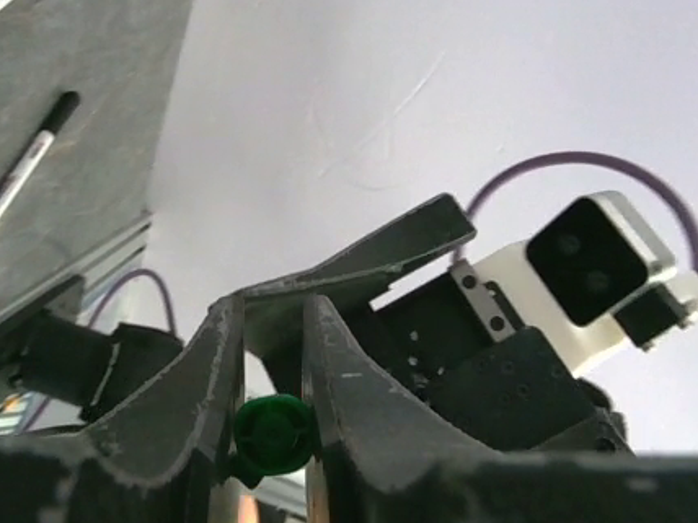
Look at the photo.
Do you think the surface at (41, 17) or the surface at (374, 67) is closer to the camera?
The surface at (41, 17).
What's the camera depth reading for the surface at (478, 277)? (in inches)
Approximately 11.9 inches.
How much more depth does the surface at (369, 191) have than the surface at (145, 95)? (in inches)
Approximately 5.7 inches.
